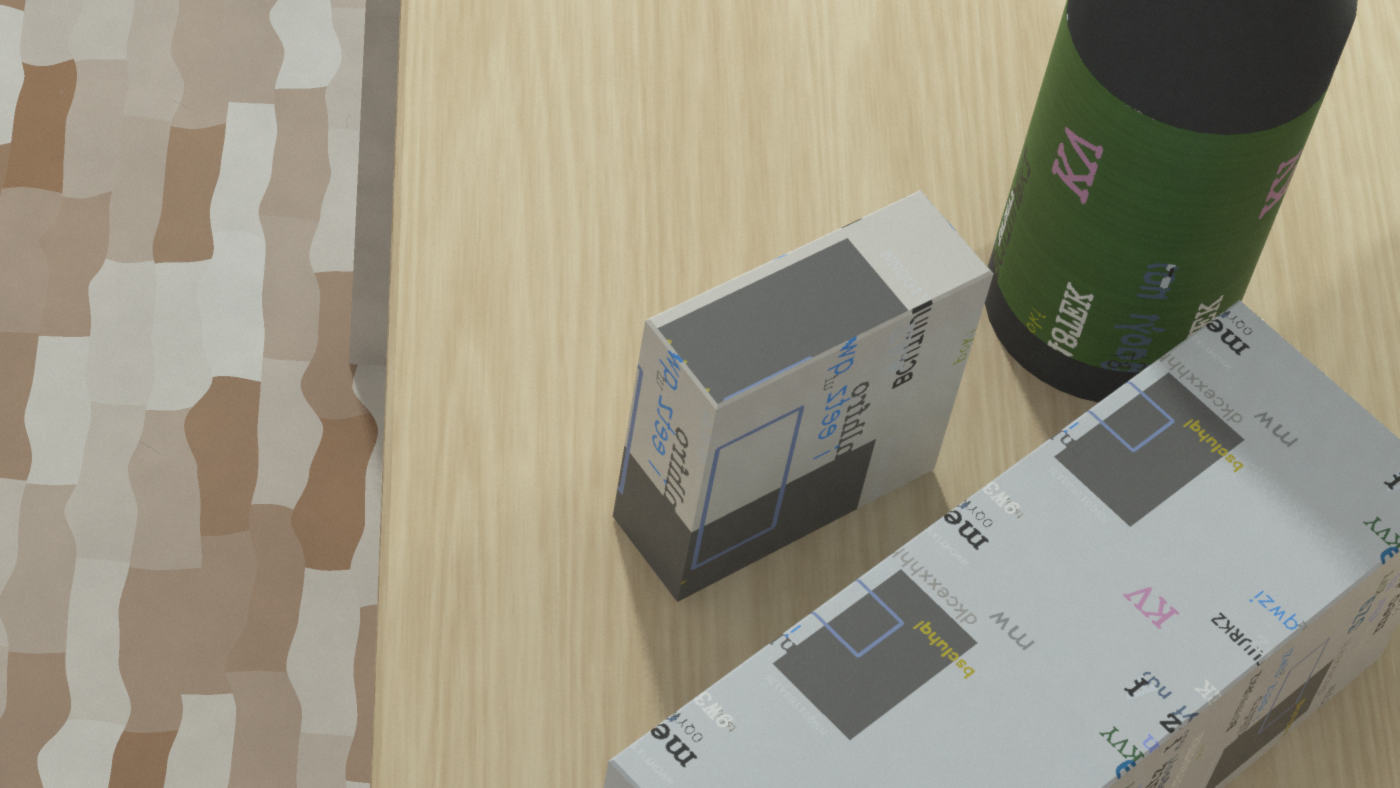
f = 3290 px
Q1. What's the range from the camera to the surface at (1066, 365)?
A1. Roughly 34 inches.

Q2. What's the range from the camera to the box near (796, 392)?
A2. Roughly 31 inches.

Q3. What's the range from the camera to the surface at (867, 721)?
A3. Roughly 28 inches.

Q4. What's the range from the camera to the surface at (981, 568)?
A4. Roughly 30 inches.

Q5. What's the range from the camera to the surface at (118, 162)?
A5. Roughly 70 inches.

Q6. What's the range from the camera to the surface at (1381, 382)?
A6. Roughly 35 inches.

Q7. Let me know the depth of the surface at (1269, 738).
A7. Somewhere near 32 inches.

